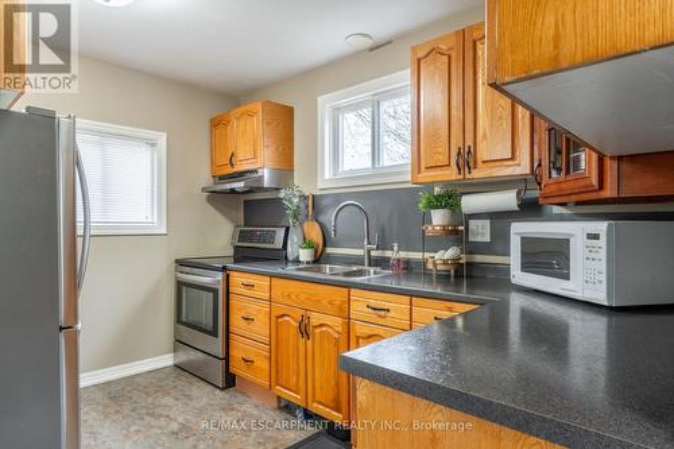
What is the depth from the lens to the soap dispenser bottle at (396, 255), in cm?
259.8
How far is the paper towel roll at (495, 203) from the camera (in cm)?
205.7
